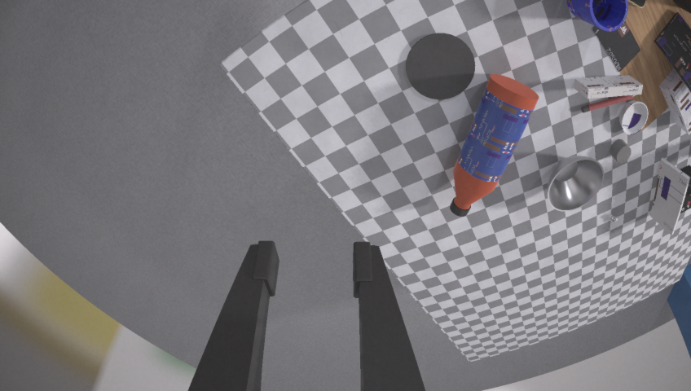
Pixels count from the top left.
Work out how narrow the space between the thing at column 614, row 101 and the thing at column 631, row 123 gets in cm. 0.5
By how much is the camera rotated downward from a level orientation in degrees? 49
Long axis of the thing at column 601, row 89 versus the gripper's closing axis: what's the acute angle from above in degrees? 16
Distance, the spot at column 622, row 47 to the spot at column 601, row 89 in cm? 8.2
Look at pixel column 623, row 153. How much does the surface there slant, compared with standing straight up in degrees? 89
